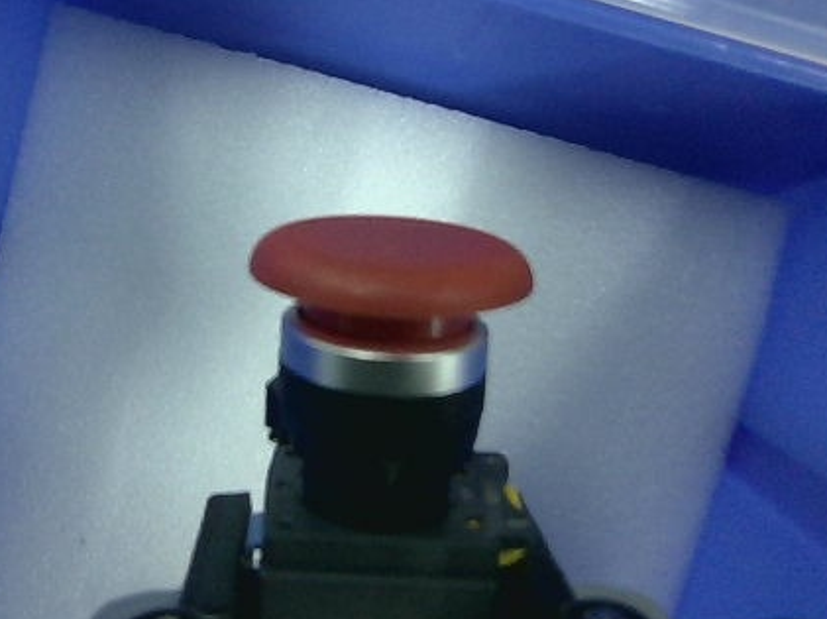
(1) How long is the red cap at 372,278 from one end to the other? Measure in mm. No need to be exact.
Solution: 41
